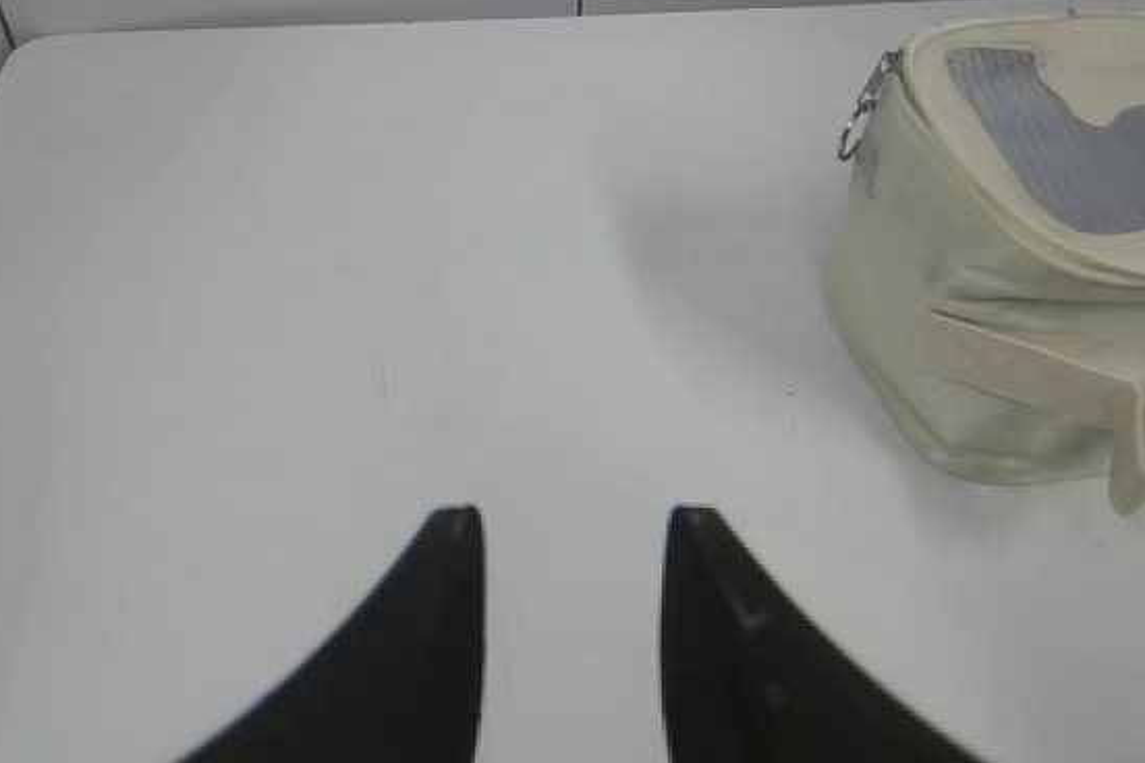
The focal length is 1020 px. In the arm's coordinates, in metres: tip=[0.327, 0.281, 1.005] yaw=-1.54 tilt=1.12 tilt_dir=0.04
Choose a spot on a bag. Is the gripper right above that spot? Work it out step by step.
Bag: at (1017, 312)
Going straight down, the gripper lands: below the picture
Gap right in the picture ≈ 0.168 m
Gap up in the picture ≈ 0.205 m
Picture right, in the arm's axes = (cos(yaw), sin(yaw)) = (cos(-1.54), sin(-1.54)) = (0.031, -1.000)
Picture up, in the arm's axes = (-sin(yaw), cos(yaw)) = (1.000, 0.031)
Move = gap right × picture right + gap up × picture up = 0.168 × (0.031, -1.000) + 0.205 × (1.000, 0.031) = (0.210, -0.162) m
Target = tip + move = (0.327, 0.281) + (0.210, -0.162) = (0.537, 0.119) m
Length of the move = √(0.210² + (-0.162)²) = 0.265 m
Lined up (within 0.02 m)? 0.265 ≥ 0.02, so no
